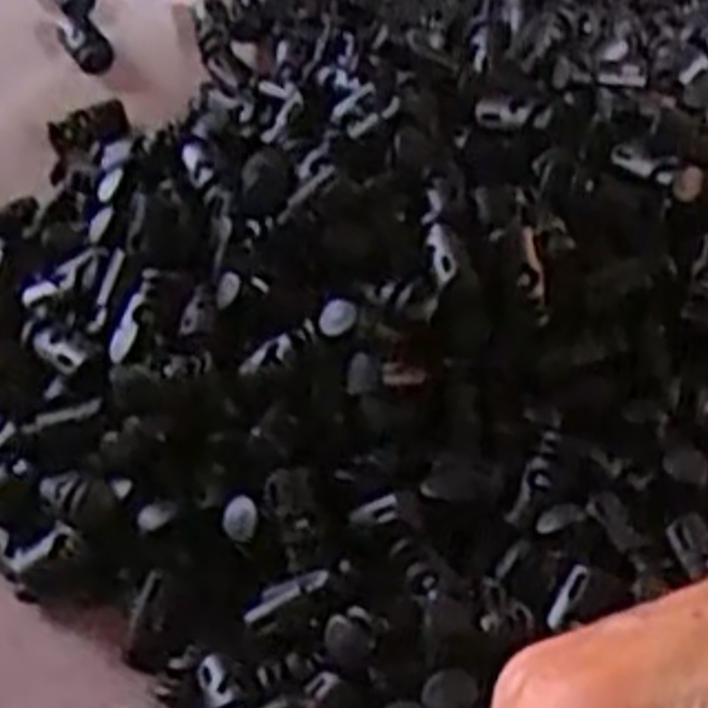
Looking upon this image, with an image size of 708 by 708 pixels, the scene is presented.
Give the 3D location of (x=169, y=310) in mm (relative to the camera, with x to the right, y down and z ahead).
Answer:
(-51, -12, 383)

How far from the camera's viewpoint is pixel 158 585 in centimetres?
34.8

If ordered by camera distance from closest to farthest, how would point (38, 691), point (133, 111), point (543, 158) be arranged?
point (38, 691), point (543, 158), point (133, 111)

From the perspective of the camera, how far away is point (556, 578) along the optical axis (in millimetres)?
338

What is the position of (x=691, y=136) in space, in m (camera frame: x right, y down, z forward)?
(0.097, -0.062, 0.392)

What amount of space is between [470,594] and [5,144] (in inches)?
9.56

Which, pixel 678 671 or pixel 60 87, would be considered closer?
pixel 678 671

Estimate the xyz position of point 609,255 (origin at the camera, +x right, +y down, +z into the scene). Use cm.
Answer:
(7.1, -2.7, 37.9)

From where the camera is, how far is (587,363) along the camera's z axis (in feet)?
1.210

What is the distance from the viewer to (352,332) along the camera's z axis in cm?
36.3

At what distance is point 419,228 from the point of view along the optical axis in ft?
1.246

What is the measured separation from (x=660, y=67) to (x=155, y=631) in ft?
0.751

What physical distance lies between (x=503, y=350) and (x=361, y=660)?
9.6 cm

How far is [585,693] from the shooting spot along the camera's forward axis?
199 mm

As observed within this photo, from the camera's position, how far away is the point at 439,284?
0.365 meters

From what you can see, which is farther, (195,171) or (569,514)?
(195,171)

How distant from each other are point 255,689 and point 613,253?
15.4 centimetres

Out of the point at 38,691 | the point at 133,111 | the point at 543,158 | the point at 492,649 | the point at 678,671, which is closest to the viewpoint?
the point at 678,671

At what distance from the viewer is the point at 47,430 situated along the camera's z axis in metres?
0.372

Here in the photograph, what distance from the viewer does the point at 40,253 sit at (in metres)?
0.428

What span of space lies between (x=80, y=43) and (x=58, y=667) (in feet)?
0.804

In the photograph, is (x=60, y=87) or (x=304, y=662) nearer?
(x=304, y=662)

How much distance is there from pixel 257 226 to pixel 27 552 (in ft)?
0.356
